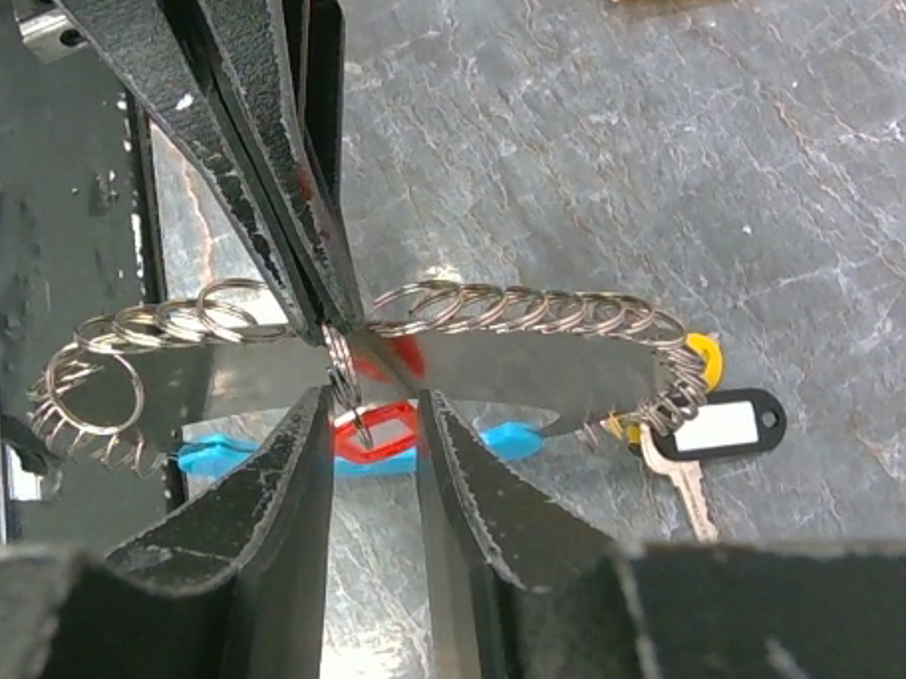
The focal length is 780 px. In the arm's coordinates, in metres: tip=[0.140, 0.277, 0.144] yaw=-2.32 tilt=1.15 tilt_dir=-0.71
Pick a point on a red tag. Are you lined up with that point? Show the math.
Red tag: pixel (380, 427)
Spot straight below the gripper: (388, 431)
Gap right in the picture ≈ -0.002 m
Gap up in the picture ≈ 0.001 m
Picture right, in the arm's axes = (cos(yaw), sin(yaw)) = (cos(-2.32), sin(-2.32)) = (-0.681, -0.732)
Picture up, in the arm's axes = (-sin(yaw), cos(yaw)) = (0.732, -0.681)
Move = gap right * picture right + gap up * picture up = -0.002 * (-0.681, -0.732) + 0.001 * (0.732, -0.681) = (0.002, 0.001) m
Goal = tip + move = (0.140, 0.277) + (0.002, 0.001) = (0.142, 0.278) m
Length of the move = sqrt(0.002^2 + 0.001^2) = 0.002 m
Lined up (within 0.02 m)? 0.002 < 0.02, so yes
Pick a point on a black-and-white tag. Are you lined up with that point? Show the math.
Black-and-white tag: pixel (722, 423)
Spot straight below the gripper: (388, 431)
Gap right in the picture ≈ 0.107 m
Gap up in the picture ≈ 0.012 m
Picture right, in the arm's axes = (cos(yaw), sin(yaw)) = (cos(-2.32), sin(-2.32)) = (-0.681, -0.732)
Picture up, in the arm's axes = (-sin(yaw), cos(yaw)) = (0.732, -0.681)
Move = gap right * picture right + gap up * picture up = 0.107 * (-0.681, -0.732) + 0.012 * (0.732, -0.681) = (-0.064, -0.086) m
Goal = tip + move = (0.140, 0.277) + (-0.064, -0.086) = (0.076, 0.191) m
Length of the move = sqrt((-0.064)^2 + (-0.086)^2) = 0.107 m
Lined up (within 0.02 m)? 0.107 >= 0.02, so no
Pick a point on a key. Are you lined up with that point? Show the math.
Key: pixel (672, 473)
Spot straight below the gripper: (388, 431)
Gap right in the picture ≈ 0.088 m
Gap up in the picture ≈ -0.005 m
Picture right, in the arm's axes = (cos(yaw), sin(yaw)) = (cos(-2.32), sin(-2.32)) = (-0.681, -0.732)
Picture up, in the arm's axes = (-sin(yaw), cos(yaw)) = (0.732, -0.681)
Move = gap right * picture right + gap up * picture up = 0.088 * (-0.681, -0.732) + (-0.005) * (0.732, -0.681) = (-0.064, -0.061) m
Goal = tip + move = (0.140, 0.277) + (-0.064, -0.061) = (0.076, 0.216) m
Length of the move = sqrt((-0.064)^2 + (-0.061)^2) = 0.088 m
Lined up (within 0.02 m)? 0.088 >= 0.02, so no
